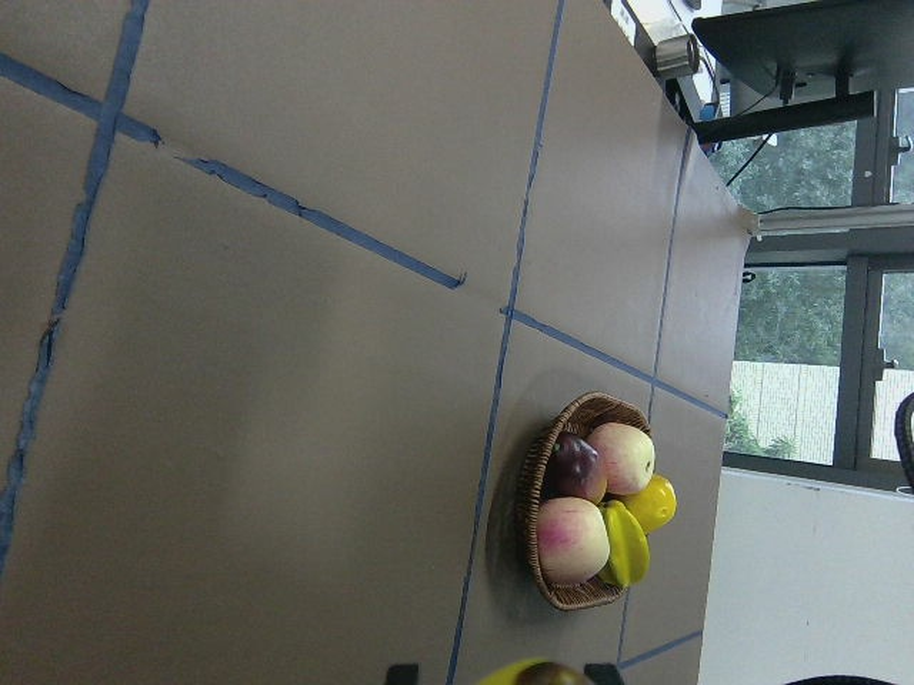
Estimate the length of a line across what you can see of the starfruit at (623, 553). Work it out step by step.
True span ≈ 9.1 cm
Opposite edges: (623, 587), (625, 505)
Apparent span = √((625 − 623)² + (587 − 505)²) = 82 px
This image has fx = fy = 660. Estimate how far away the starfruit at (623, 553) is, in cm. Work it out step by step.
Distance = focal length × true span ÷ apparent span = 660 × 9.1 ÷ 82 = 73.2 cm
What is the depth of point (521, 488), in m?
0.649
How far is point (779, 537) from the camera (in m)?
2.142
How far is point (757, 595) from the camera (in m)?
2.125
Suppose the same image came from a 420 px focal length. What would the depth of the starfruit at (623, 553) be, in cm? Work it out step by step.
Distance = focal length × true span ÷ apparent span = 420 × 9.1 ÷ 82 = 46.6 cm
